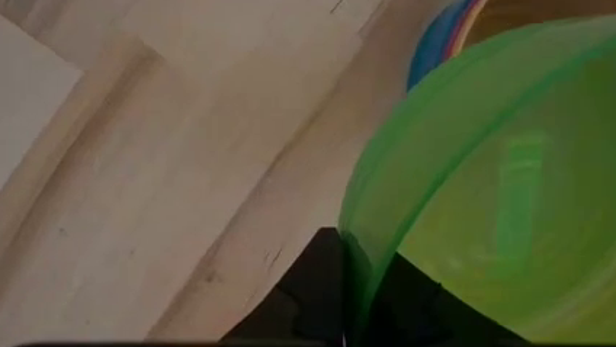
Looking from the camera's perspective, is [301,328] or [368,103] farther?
[368,103]

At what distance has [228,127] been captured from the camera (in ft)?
0.73

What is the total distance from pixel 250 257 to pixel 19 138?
119mm

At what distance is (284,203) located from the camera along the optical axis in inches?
9.43

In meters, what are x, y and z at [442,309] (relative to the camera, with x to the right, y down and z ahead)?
(0.019, 0.020, 0.067)

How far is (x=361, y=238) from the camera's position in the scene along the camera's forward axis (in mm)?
89

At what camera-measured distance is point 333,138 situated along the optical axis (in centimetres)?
23.9

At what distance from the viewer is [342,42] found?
23.0 centimetres

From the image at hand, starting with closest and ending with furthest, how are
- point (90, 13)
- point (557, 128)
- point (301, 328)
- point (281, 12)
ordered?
point (301, 328) → point (557, 128) → point (90, 13) → point (281, 12)

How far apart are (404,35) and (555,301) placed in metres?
0.15

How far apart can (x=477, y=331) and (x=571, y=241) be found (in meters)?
0.10

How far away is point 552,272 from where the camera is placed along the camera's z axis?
142mm

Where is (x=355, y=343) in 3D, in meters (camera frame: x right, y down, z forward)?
(0.009, 0.031, 0.085)

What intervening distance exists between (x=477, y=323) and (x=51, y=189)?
201 millimetres

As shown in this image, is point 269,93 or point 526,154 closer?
point 526,154

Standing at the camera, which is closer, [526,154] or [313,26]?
[526,154]

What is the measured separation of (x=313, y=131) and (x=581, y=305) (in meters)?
0.14

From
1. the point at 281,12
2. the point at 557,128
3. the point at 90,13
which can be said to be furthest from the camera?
the point at 281,12

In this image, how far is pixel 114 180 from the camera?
0.707 feet

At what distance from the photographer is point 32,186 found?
0.21m

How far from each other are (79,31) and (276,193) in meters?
0.12

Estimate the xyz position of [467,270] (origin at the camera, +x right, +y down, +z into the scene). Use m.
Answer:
(0.047, 0.029, 0.138)

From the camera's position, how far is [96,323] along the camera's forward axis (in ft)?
0.74
